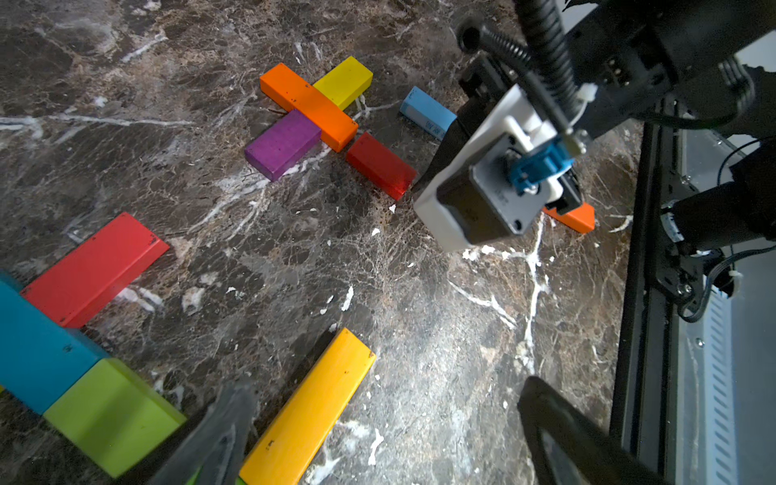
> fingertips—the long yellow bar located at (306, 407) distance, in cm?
9.4
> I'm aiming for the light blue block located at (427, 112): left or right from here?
right
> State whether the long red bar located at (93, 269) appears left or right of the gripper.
left
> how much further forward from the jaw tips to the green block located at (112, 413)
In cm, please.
2.3
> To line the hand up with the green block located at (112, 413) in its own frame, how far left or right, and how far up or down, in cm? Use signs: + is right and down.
-13.8, 5.1
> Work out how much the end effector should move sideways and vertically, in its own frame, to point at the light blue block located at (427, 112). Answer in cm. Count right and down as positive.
4.8, -6.7
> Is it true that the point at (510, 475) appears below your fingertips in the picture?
yes
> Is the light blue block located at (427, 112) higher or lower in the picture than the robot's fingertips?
higher
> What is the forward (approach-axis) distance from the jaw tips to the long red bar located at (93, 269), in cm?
6.9
